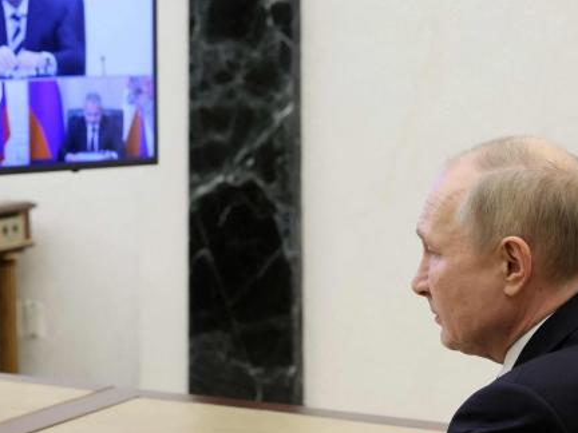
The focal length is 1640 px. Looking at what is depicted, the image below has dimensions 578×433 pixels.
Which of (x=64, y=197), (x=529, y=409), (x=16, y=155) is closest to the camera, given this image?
(x=529, y=409)

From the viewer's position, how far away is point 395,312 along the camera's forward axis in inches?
178

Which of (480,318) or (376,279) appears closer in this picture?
(480,318)

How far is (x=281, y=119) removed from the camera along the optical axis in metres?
4.56

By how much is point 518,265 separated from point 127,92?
1700 millimetres

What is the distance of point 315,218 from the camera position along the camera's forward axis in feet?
15.1

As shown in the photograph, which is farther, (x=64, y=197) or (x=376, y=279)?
(x=64, y=197)

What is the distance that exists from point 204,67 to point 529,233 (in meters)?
2.91

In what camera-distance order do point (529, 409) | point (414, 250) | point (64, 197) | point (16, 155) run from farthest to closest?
point (64, 197) → point (414, 250) → point (16, 155) → point (529, 409)

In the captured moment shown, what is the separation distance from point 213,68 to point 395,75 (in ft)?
1.75

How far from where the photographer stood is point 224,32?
15.1 feet

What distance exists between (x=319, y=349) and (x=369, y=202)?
0.46m

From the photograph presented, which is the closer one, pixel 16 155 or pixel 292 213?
pixel 16 155

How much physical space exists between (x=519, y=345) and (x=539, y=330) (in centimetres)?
4

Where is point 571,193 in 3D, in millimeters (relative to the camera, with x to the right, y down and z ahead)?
(304, -25, 1786)

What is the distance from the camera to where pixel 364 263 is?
4547mm

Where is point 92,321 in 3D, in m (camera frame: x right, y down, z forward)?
(-0.69, 0.37, 5.71)

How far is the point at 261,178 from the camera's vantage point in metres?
4.61

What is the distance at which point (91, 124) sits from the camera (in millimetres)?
3312

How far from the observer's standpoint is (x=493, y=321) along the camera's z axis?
6.05 feet

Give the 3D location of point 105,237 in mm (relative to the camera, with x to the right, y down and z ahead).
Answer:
(-637, 72, 5658)

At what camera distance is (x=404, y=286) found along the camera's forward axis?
177 inches

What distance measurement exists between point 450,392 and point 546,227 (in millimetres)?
2729
